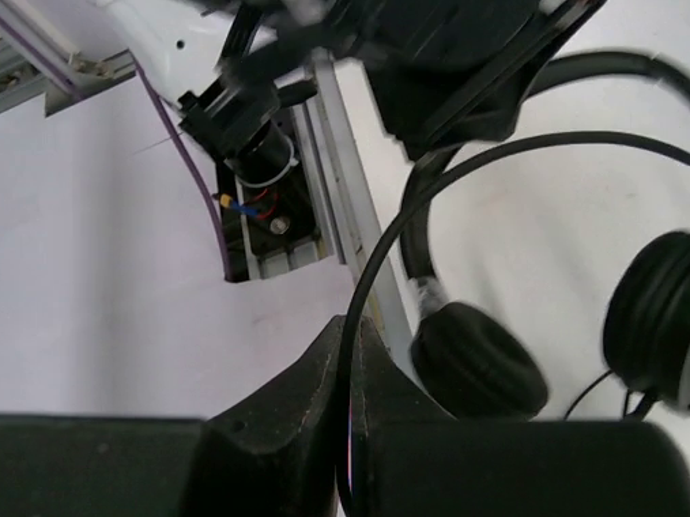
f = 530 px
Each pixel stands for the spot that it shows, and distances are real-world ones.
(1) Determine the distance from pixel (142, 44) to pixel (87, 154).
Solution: 361 mm
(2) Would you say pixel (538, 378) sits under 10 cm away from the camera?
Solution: Nope
